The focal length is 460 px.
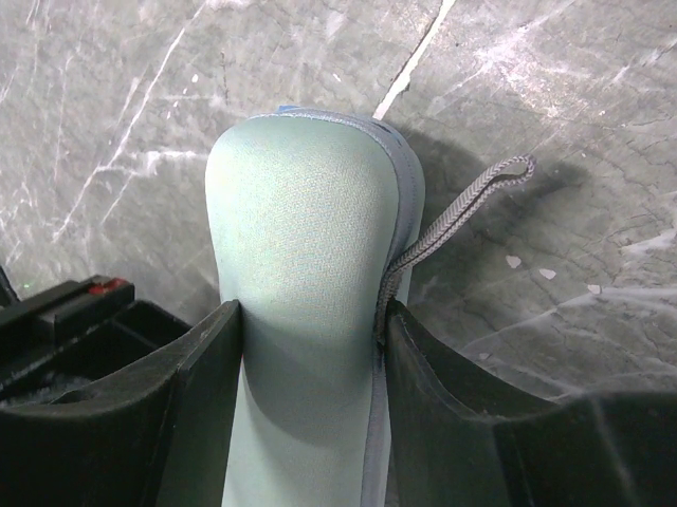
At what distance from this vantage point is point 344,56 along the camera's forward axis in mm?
172

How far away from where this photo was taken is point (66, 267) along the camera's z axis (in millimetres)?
360

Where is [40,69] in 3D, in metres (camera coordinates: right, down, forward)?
(-0.216, -0.134, 0.326)

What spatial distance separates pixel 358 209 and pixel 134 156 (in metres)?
0.21

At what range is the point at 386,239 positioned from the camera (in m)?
0.12

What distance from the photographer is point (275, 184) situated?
122 mm

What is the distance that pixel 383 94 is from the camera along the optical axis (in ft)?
0.54

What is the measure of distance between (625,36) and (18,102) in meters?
0.42

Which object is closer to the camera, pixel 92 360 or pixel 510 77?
pixel 510 77

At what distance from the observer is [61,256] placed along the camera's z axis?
36.1 centimetres

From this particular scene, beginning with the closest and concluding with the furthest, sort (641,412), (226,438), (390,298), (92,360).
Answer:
(641,412) < (226,438) < (390,298) < (92,360)

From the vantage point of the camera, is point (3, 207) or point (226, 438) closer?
point (226, 438)

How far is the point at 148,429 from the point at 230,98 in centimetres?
17.7

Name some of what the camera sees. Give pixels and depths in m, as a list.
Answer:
- case (309, 232): 0.120 m

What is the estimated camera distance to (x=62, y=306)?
0.617ft

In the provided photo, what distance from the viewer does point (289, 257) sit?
123 mm

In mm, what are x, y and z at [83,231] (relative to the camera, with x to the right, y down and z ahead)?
(-187, -16, 331)

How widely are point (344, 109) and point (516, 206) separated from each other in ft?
0.24
